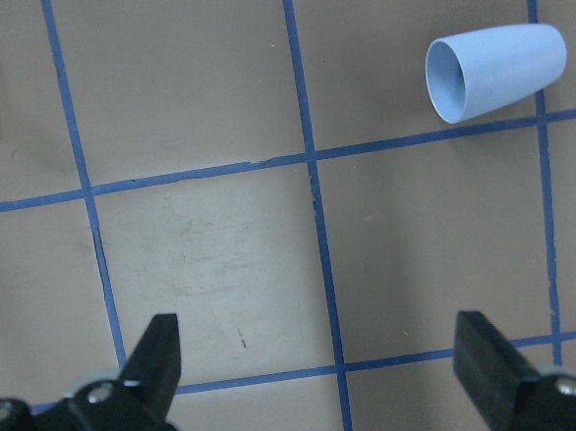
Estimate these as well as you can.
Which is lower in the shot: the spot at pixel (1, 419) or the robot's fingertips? the spot at pixel (1, 419)
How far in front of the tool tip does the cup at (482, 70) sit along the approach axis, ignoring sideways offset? 26.5 centimeters
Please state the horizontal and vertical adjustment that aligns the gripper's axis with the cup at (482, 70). right 15.3 centimeters; up 10.8 centimeters
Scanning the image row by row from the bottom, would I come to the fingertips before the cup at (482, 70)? yes
